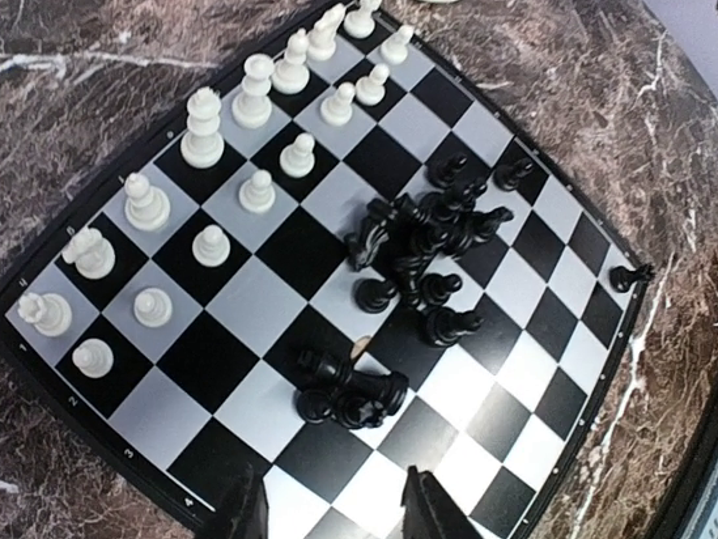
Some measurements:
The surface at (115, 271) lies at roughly 169 millimetres from the camera.
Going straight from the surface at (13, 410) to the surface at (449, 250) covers 218 millimetres.
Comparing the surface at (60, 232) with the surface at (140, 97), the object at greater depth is the surface at (140, 97).
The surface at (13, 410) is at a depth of 155 millimetres.
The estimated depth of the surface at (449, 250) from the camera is 208 millimetres.
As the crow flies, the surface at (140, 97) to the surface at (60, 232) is 86 millimetres.
